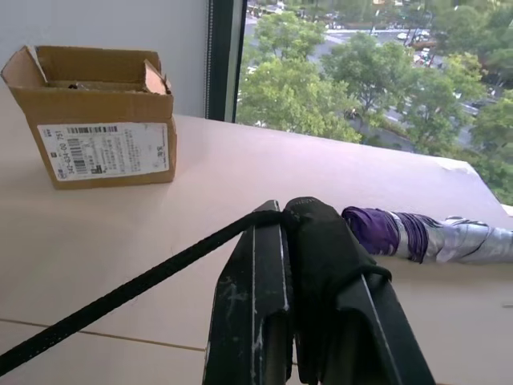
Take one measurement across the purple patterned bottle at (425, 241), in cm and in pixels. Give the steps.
True span: about 4.7 cm
Endpoints: (424, 262), (428, 216)
Span in the image = sqrt((428 - 424)^2 + (262 - 216)^2) = 46 px
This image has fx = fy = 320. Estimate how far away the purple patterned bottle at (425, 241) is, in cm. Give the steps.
Depth = focal length * true span / span in the image = 320 * 4.7 / 46 = 32.7 cm
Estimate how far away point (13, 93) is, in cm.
27.4
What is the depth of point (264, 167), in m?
0.44
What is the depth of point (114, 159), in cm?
33.4
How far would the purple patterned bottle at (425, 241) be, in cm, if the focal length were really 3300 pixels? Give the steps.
Depth = focal length * true span / span in the image = 3300 * 4.7 / 46 = 337.2 cm
